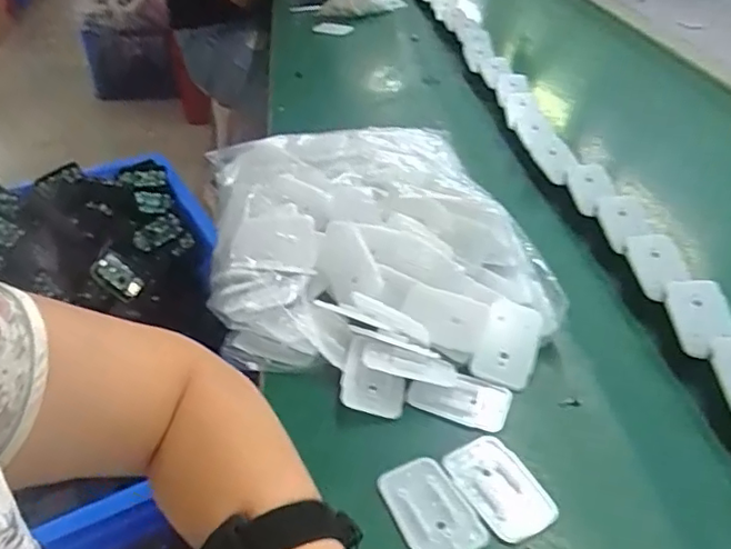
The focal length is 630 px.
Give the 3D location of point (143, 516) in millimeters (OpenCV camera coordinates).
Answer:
(-192, 209, 548)

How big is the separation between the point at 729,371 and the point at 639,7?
92.7 centimetres

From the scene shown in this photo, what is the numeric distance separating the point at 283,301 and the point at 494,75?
0.53 meters

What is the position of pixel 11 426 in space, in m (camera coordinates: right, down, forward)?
(-0.143, 0.061, 0.255)

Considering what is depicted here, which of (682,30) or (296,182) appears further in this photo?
(682,30)

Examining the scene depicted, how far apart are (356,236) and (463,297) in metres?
0.10

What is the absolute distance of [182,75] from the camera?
6.904 feet

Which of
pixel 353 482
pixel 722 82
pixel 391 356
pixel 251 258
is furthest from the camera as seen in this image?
pixel 722 82

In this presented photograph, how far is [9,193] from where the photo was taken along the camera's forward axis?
2.780 feet

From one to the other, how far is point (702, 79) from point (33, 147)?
212.0cm

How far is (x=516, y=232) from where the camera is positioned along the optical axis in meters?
0.53

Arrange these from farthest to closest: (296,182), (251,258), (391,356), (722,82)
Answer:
(722,82)
(296,182)
(251,258)
(391,356)

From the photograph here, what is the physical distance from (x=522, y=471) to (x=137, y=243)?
1.988 ft

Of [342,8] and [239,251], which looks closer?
[239,251]

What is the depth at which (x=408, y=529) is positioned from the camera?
1.232 feet

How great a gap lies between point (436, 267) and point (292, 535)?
27.3 cm

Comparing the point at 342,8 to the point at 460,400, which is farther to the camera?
the point at 342,8

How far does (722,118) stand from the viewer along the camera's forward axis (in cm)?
86.2

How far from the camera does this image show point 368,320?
48.1 cm

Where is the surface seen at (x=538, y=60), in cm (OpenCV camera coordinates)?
(28.4, -35.1, 104.1)

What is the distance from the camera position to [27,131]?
221.5 cm

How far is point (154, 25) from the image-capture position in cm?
204.0

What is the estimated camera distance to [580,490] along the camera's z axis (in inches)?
15.61
